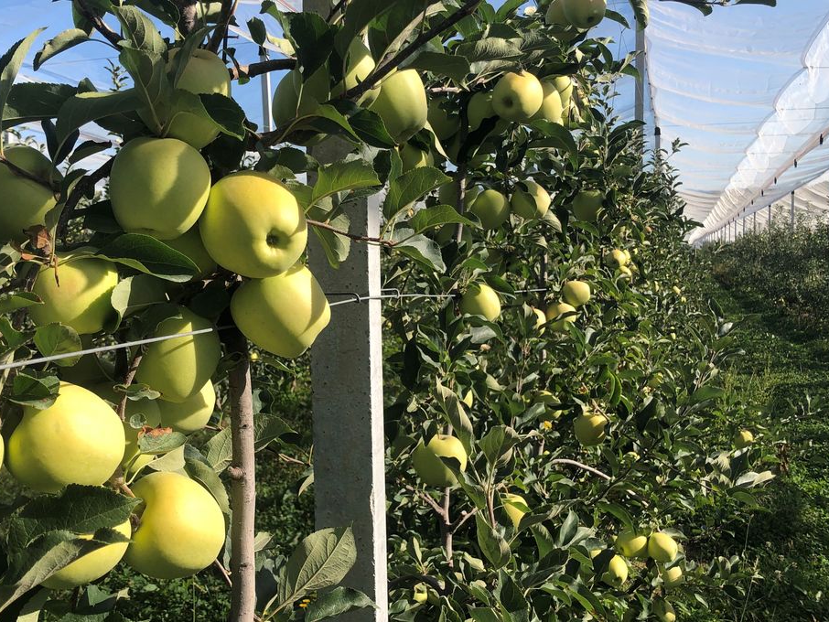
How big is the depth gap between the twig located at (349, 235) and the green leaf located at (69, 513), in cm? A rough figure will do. ~20 cm.
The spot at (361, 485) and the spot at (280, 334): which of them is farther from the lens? The spot at (361, 485).
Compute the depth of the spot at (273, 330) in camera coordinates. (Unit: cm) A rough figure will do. ~65 cm.
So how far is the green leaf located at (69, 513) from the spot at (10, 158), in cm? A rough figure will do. ~25 cm.
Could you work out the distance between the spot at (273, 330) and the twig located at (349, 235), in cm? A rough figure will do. ~11 cm.
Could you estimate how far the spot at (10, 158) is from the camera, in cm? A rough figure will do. ~59 cm.
